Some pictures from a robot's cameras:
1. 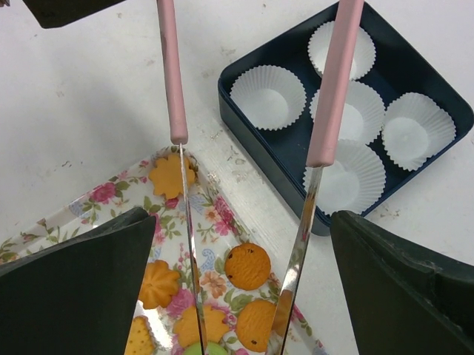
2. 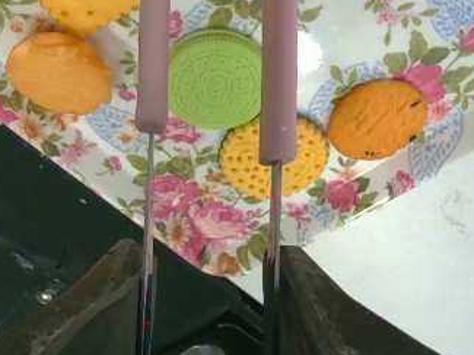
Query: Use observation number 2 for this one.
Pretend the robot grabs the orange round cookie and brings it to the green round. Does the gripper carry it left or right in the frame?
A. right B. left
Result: B
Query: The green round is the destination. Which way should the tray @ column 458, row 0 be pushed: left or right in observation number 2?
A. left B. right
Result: A
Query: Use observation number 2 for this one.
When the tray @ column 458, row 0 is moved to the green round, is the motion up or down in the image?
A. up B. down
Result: B
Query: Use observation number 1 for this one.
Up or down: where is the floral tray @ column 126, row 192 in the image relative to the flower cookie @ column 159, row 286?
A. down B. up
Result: B
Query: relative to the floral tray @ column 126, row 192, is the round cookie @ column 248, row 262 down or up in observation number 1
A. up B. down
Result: B
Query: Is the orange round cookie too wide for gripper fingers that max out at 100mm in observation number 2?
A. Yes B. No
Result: B
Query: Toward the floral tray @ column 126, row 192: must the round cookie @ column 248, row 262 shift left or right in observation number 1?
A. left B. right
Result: A
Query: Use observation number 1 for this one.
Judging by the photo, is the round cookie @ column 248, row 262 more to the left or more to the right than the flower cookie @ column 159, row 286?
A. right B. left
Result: A
